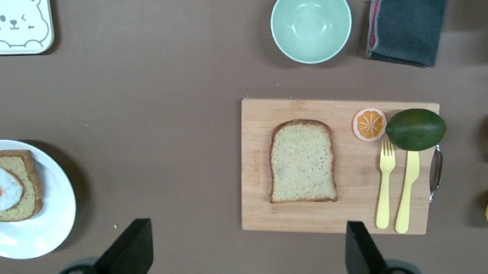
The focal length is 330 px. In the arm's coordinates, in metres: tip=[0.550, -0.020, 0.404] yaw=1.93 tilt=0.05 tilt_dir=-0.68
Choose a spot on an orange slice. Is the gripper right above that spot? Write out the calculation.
Orange slice: at (369, 120)
Going straight down, the gripper lands at: (275, 111)
Offset right in the image ~ 0.156 m
Offset up in the image ~ -0.016 m
Image right, in the arm's axes = (cos(yaw), sin(yaw)) = (cos(1.93), sin(1.93)) = (-0.352, 0.936)
Image up, in the arm's axes = (-sin(yaw), cos(yaw)) = (-0.936, -0.352)
Move = offset right * image right + offset up * image up = 0.156 * (-0.352, 0.936) + (-0.016) * (-0.936, -0.352) = (-0.040, 0.152) m
Goal = tip + move = (0.550, -0.020) + (-0.040, 0.152) = (0.510, 0.132) m
Distance to move = sqrt((-0.040)**2 + 0.152**2) = 0.157 m
Lined up (within 0.02 m)? 0.157 >= 0.02, so no
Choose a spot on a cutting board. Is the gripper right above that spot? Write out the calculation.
Cutting board: at (358, 158)
Going straight down, the gripper lands at: (275, 111)
Offset right in the image ~ 0.141 m
Offset up in the image ~ -0.082 m
Image right, in the arm's axes = (cos(yaw), sin(yaw)) = (cos(1.93), sin(1.93)) = (-0.352, 0.936)
Image up, in the arm's axes = (-sin(yaw), cos(yaw)) = (-0.936, -0.352)
Move = offset right * image right + offset up * image up = 0.141 * (-0.352, 0.936) + (-0.082) * (-0.936, -0.352) = (0.027, 0.161) m
Goal = tip + move = (0.550, -0.020) + (0.027, 0.161) = (0.577, 0.141) m
Distance to move = sqrt(0.027**2 + 0.161**2) = 0.163 m
Lined up (within 0.02 m)? 0.163 >= 0.02, so no
